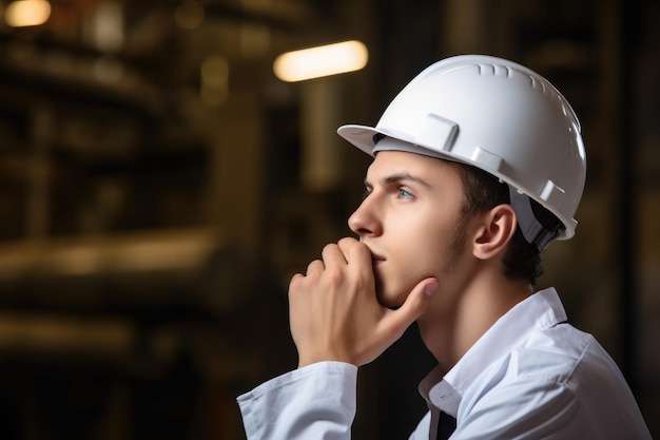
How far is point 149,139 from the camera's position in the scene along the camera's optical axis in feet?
25.6

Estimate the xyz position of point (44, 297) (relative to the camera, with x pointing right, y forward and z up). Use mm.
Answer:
(-2292, 6348, -619)

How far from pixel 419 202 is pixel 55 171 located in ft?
24.1

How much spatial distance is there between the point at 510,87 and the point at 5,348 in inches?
236

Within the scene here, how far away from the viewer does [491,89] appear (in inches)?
64.3

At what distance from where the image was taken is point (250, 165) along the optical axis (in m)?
5.42

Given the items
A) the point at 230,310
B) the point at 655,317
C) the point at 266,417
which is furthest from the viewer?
the point at 230,310

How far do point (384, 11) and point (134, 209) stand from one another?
14.9ft

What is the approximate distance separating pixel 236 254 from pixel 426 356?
1498 mm

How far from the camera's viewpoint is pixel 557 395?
134cm

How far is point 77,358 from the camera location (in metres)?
5.96

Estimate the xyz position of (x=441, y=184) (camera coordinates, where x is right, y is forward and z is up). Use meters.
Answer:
(0.23, 1.62, 0.07)

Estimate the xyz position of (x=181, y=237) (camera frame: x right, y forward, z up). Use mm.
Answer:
(-1024, 5461, -124)

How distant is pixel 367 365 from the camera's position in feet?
15.5

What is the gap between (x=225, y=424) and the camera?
525 cm

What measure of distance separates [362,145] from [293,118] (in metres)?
4.86

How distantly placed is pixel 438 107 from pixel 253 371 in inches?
147

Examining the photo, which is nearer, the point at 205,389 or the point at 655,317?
the point at 655,317

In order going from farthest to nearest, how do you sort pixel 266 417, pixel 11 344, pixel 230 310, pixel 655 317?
pixel 11 344 → pixel 230 310 → pixel 655 317 → pixel 266 417

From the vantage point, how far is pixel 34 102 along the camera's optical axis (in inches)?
295

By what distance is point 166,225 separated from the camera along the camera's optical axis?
8.43m

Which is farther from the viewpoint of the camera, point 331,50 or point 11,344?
point 11,344

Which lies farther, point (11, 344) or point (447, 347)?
point (11, 344)
